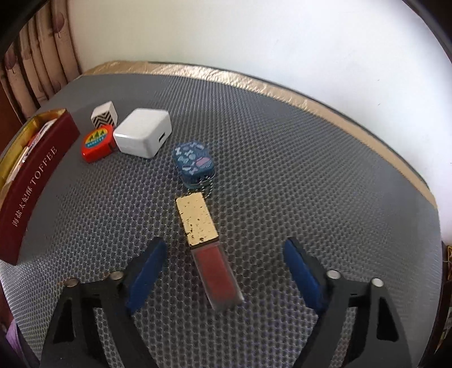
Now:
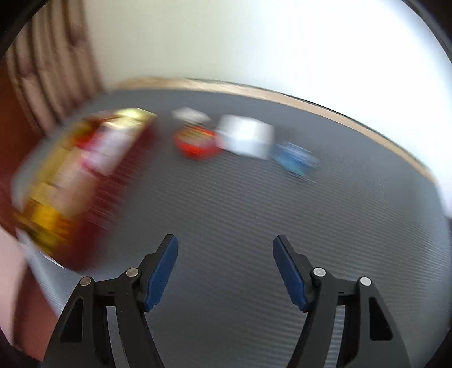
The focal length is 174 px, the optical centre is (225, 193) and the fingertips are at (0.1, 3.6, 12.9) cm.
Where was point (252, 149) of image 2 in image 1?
[146, 151]
